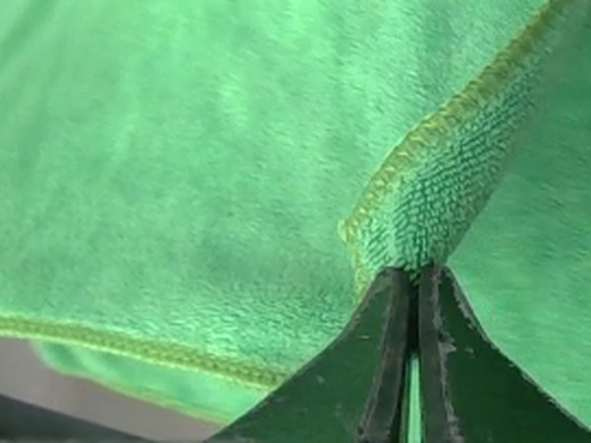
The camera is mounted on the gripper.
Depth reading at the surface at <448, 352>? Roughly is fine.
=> 10 cm.
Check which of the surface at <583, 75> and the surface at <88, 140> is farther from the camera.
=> The surface at <88, 140>.
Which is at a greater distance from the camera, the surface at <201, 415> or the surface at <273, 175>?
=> The surface at <201, 415>.
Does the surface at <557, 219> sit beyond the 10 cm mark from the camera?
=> Yes.
